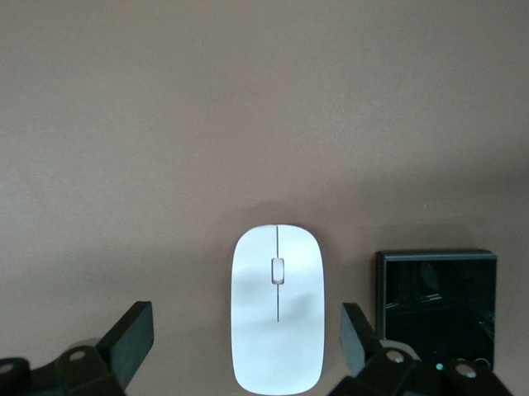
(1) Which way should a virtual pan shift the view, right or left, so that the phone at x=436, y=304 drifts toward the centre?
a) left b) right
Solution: b)
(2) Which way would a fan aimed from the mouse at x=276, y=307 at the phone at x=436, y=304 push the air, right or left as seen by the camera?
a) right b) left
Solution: a)
